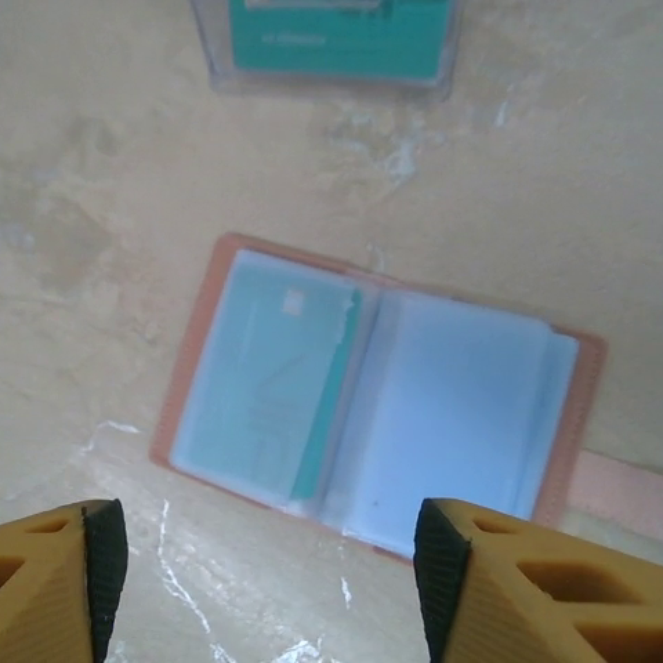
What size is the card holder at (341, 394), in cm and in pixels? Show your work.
True span ≈ 16.2 cm
Edge pixels: (180, 354), (573, 467)
Span in pixels = √((573 - 180)² + (467 - 354)²) = 409 px
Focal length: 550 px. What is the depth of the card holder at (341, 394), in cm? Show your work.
Depth = focal length × true span / span in pixels = 550 × 16.2 / 409 = 21.8 cm
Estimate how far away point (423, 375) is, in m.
0.21
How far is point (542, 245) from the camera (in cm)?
21.2
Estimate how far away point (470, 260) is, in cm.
21.8
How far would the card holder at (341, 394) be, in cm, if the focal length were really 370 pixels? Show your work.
Depth = focal length × true span / span in pixels = 370 × 16.2 / 409 = 14.7 cm
